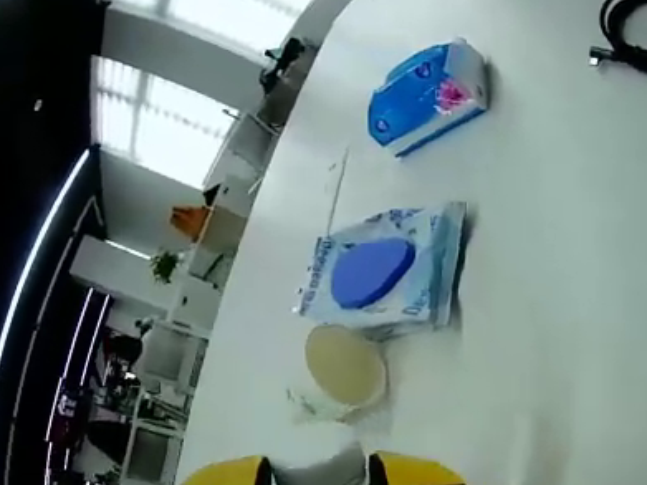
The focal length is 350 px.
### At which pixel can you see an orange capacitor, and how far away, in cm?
Not in this picture

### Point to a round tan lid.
x=345, y=369

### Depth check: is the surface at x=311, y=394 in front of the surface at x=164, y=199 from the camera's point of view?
Yes

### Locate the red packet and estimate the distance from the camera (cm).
Can't see any red packet

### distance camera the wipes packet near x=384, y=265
31.7 cm

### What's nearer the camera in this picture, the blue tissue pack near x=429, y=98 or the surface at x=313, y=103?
The blue tissue pack near x=429, y=98

